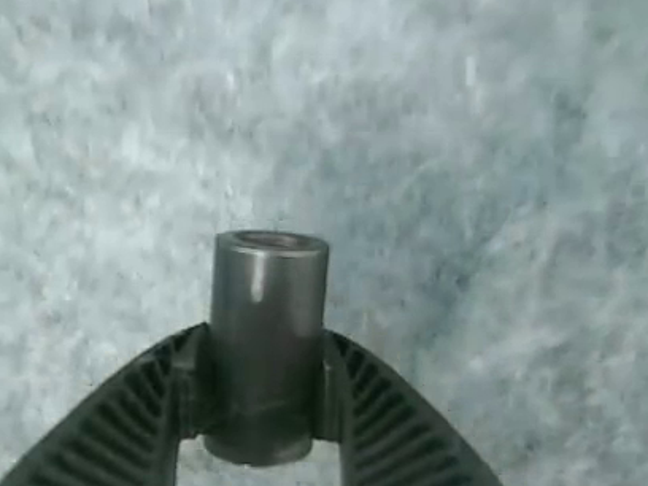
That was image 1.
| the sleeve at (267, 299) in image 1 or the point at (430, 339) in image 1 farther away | the point at (430, 339) in image 1 |
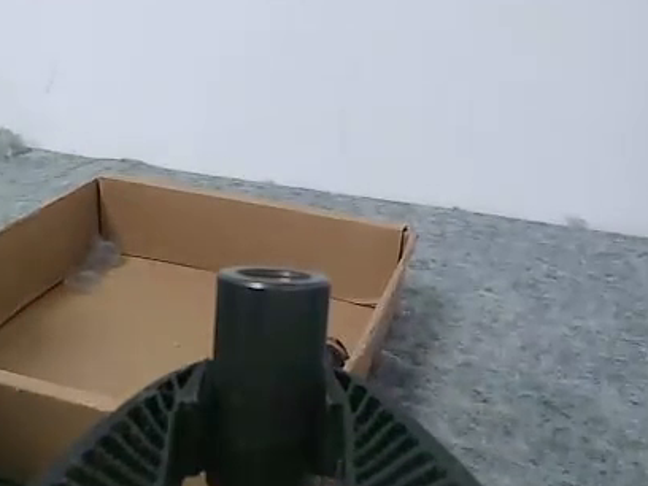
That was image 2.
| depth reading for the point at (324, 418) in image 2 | 112 mm |
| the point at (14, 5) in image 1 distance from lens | 137 mm |
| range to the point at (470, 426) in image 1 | 149 mm |
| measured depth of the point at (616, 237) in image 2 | 402 mm |
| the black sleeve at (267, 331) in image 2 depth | 108 mm |
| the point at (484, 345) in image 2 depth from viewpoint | 294 mm |
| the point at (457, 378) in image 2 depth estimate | 273 mm |
